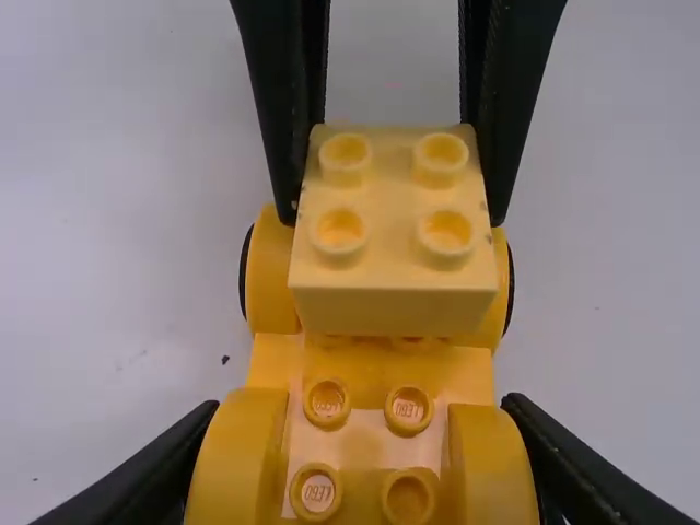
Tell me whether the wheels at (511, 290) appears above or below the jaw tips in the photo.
above
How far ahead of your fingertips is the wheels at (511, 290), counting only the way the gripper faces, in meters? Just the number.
0.013
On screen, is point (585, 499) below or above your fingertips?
below
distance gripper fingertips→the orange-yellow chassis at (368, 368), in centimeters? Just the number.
1.6
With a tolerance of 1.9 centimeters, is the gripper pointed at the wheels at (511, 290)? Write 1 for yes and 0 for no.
0
